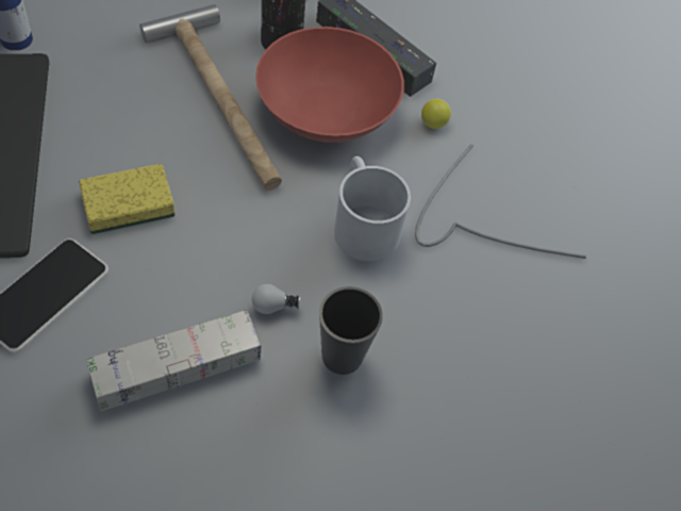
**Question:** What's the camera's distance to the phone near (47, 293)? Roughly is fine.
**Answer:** The camera's distance to the phone near (47, 293) comes out to 97 centimetres.

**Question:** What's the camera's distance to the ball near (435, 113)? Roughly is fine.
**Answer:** The camera's distance to the ball near (435, 113) comes out to 113 centimetres.

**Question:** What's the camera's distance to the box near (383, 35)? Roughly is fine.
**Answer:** The camera's distance to the box near (383, 35) comes out to 120 centimetres.

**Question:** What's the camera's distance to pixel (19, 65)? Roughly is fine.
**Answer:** The camera's distance to pixel (19, 65) comes out to 114 centimetres.

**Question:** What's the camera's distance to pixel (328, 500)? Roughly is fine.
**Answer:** The camera's distance to pixel (328, 500) comes out to 88 centimetres.

